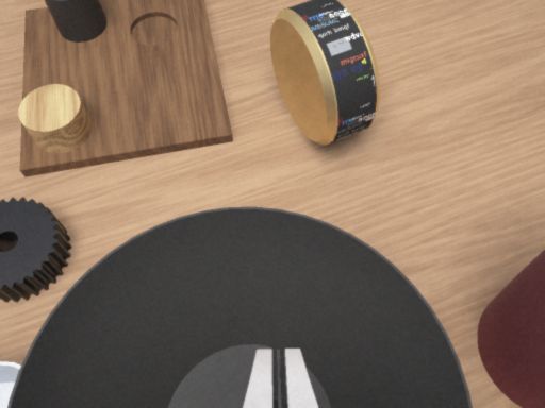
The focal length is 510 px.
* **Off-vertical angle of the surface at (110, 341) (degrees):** 26
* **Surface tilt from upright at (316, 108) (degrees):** 0
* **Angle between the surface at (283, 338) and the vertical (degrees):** 32
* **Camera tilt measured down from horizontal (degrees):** 61
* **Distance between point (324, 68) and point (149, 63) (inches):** 6
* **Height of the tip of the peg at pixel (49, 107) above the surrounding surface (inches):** 1
